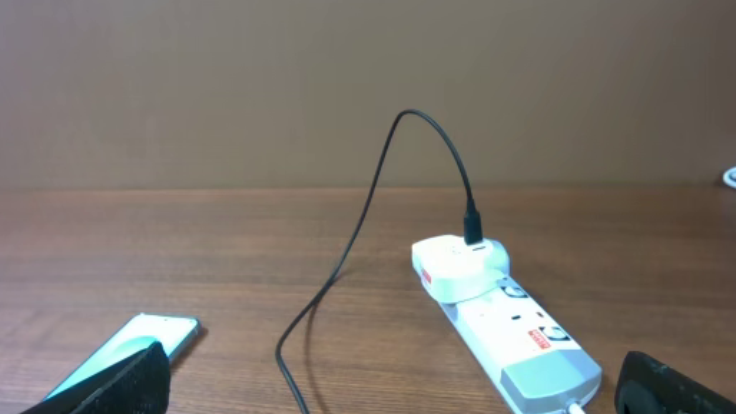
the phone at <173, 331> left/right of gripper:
Left
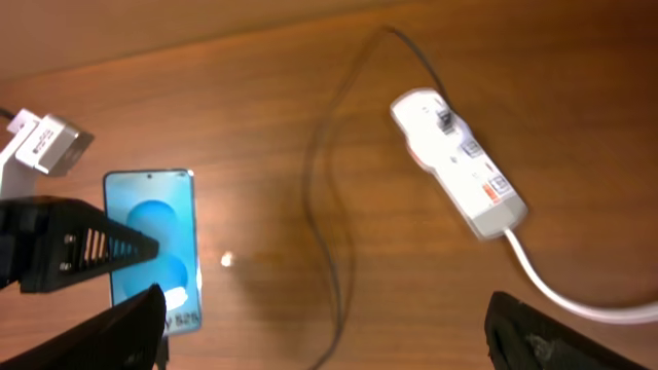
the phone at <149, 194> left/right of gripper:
Left
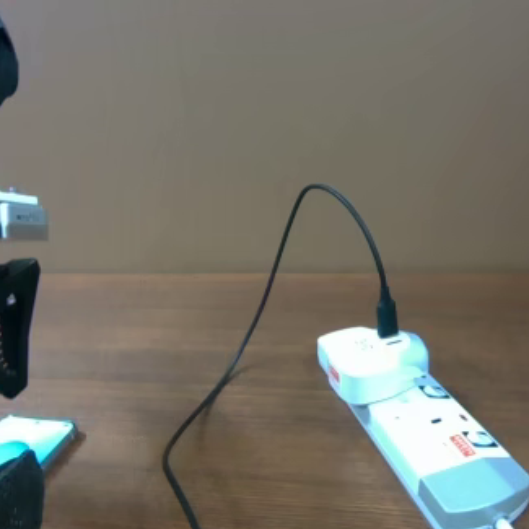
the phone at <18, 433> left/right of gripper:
Left
